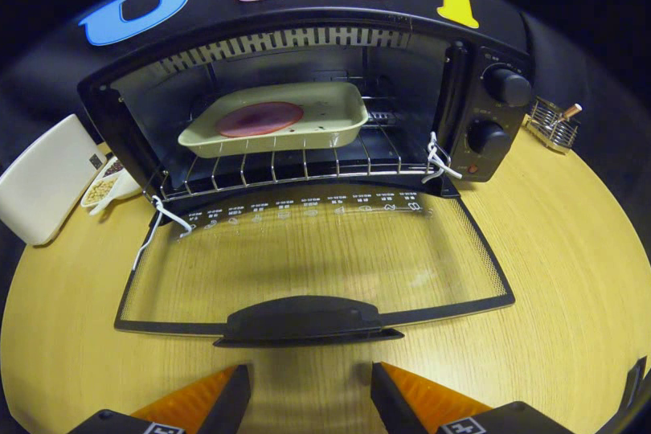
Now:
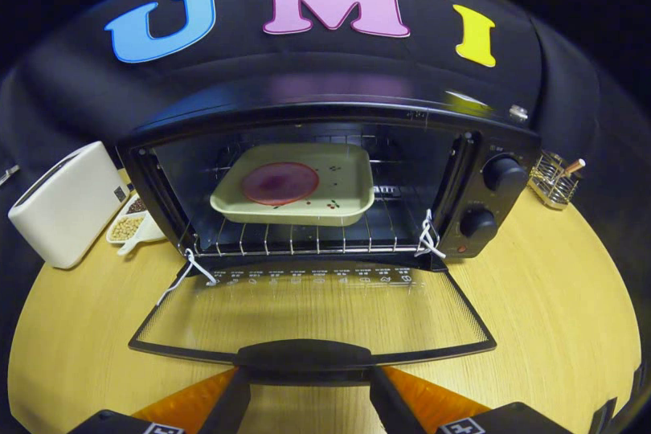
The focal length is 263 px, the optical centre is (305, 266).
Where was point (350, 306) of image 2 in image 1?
[351, 241]
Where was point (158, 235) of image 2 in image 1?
[132, 188]
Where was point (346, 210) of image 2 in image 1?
[336, 128]
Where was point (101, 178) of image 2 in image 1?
[76, 149]
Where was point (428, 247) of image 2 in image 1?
[438, 167]
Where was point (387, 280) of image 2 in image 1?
[392, 208]
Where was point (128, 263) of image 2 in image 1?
[101, 224]
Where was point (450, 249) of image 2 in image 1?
[461, 168]
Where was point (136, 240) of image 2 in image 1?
[109, 199]
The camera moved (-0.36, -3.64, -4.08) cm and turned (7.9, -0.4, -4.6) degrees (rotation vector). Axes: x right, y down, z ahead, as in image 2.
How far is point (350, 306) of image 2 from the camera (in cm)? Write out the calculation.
Same point in image 1: (351, 241)
Lens distortion: too large to triangulate
Estimated depth ≈ 25.4 cm
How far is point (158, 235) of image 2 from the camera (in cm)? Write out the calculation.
Same point in image 1: (132, 188)
Lens distortion: too large to triangulate
Estimated depth ≈ 31.8 cm
